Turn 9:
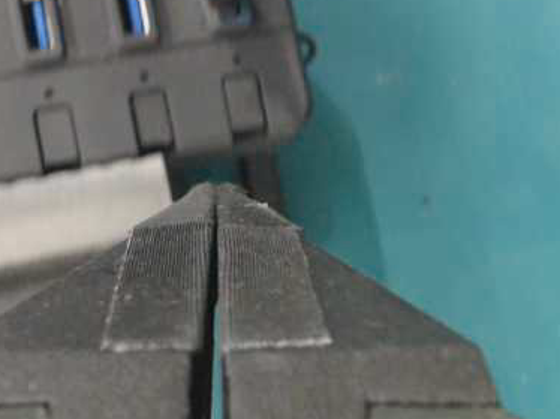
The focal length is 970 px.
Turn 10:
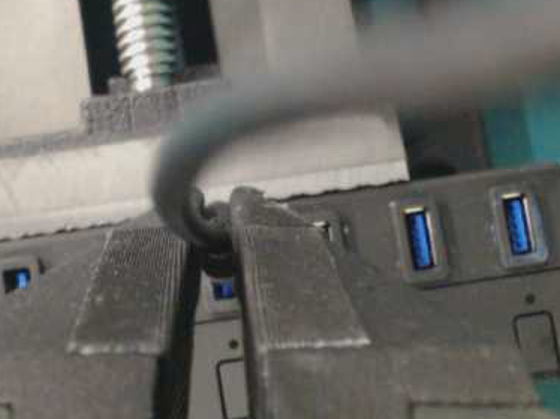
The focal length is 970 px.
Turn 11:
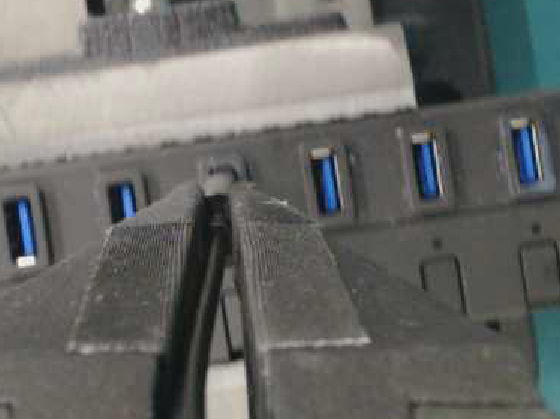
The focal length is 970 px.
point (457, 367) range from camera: 9.6 cm.
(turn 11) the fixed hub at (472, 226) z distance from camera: 20.3 cm.
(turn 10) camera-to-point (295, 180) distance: 20.5 cm.
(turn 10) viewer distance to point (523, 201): 20.8 cm.
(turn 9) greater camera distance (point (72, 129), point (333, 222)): Point (333, 222).
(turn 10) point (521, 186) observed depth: 20.8 cm.
